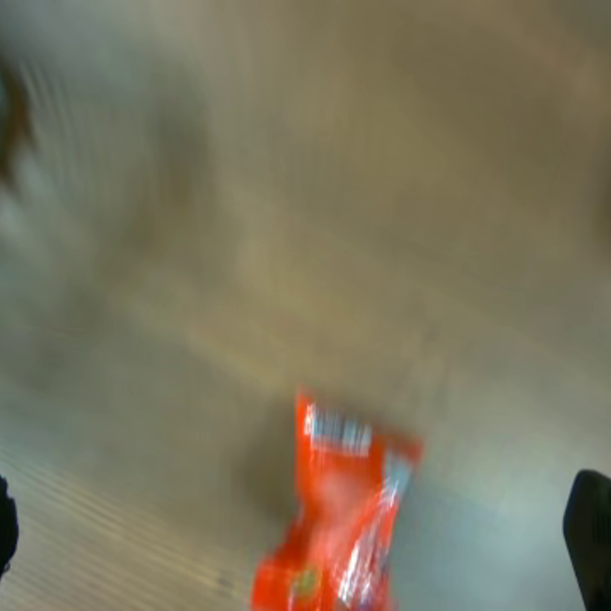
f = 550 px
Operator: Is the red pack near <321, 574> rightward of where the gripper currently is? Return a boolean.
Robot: True
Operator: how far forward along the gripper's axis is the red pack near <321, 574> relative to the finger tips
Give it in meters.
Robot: 0.175 m
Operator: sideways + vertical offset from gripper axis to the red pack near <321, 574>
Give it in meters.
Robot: Right: 0.020 m, then down: 0.243 m
